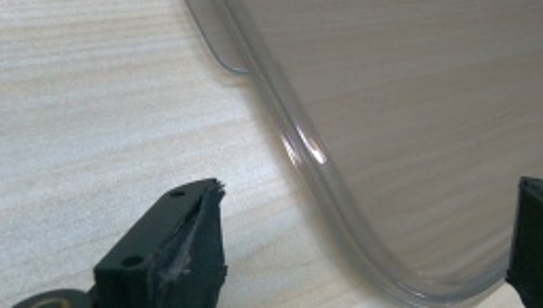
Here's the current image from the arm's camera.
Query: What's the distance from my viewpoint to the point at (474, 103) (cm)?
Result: 19.6
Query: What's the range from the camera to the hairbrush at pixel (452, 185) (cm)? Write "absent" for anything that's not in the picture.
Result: absent
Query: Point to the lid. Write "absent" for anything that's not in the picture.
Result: (435, 132)
